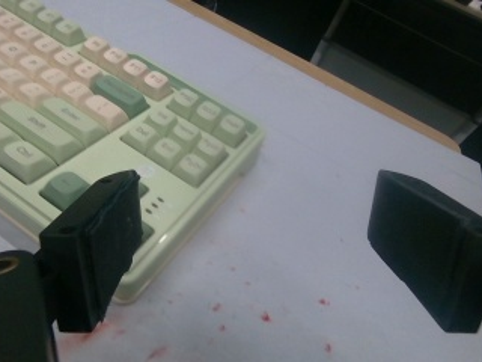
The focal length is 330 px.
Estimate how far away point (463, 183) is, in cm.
34.1
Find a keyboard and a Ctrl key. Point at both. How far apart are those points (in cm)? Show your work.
Keyboard: pixel (47, 110), depth: about 18.9 cm
Ctrl key: pixel (23, 160), depth: about 16.1 cm
Difference across the image: about 3.1 cm
Depth difference = 18.9 - 16.1 = 2.8 cm
Total distance = sqrt(difference across the image^2 + depth difference^2) = sqrt(3.1^2 + 2.8^2) = 4.2 cm
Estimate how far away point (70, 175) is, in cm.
16.3
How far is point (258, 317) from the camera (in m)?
0.17
